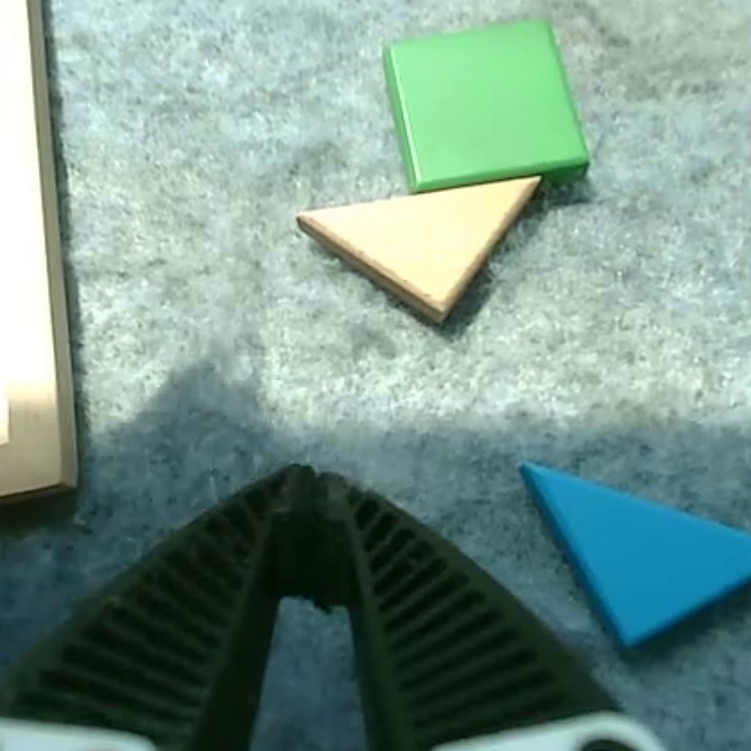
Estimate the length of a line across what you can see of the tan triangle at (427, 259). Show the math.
Physical span ≈ 2.6 cm
Opposite edges: (417, 193), (437, 323)
Apparent span = √((437 - 417)² + (323 - 193)²) = 132 px
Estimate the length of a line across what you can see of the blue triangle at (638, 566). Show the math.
Physical span ≈ 2.5 cm
Opposite edges: (614, 642), (659, 504)
Apparent span = √((659 - 614)² + (642 - 504)²) = 145 px
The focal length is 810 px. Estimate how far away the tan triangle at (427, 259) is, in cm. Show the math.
Depth = focal length · physical span / apparent span = 810 · 2.6 / 132 = 16.0 cm
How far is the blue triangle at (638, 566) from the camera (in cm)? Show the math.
Depth = focal length · physical span / apparent span = 810 · 2.5 / 145 = 14.0 cm
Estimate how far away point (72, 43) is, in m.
0.182
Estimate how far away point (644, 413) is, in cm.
15.3
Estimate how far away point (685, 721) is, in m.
0.138
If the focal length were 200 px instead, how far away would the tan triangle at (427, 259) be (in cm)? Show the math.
Depth = focal length · physical span / apparent span = 200 · 2.6 / 132 = 3.9 cm
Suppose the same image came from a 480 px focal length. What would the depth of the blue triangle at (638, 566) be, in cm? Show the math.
Depth = focal length · physical span / apparent span = 480 · 2.5 / 145 = 8.3 cm
